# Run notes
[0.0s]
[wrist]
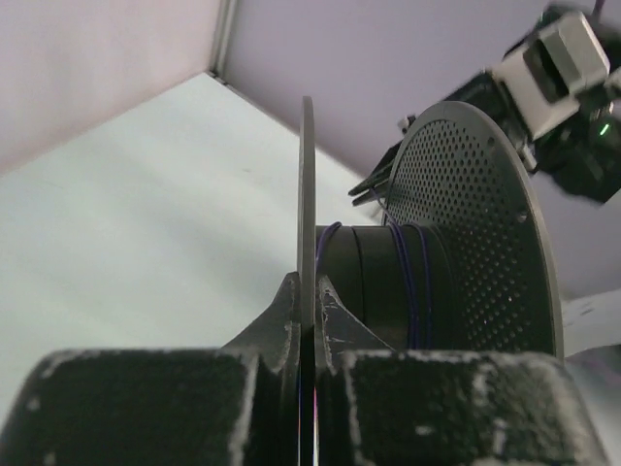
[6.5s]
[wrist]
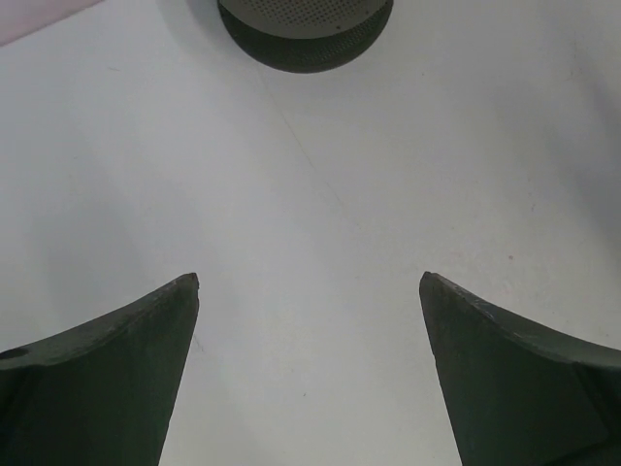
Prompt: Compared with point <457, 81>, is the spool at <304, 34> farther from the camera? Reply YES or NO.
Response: NO.

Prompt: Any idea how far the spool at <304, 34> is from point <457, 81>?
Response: 18 cm.

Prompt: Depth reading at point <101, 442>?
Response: 8 cm.

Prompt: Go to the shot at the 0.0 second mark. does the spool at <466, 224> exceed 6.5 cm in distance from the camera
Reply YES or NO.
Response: YES.

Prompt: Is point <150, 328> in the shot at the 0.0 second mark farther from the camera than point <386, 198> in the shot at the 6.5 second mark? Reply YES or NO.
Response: YES.

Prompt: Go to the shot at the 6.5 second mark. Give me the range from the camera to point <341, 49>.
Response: 40 cm.

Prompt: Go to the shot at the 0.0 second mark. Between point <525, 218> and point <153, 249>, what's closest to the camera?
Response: Point <525, 218>.

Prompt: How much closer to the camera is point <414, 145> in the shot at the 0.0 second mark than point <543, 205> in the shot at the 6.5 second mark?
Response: 18 cm.

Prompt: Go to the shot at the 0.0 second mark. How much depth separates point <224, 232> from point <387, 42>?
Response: 9 cm.

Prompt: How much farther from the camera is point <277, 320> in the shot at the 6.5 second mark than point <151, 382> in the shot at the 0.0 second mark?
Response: 35 cm.

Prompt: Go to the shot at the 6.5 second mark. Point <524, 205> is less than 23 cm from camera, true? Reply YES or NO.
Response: NO.

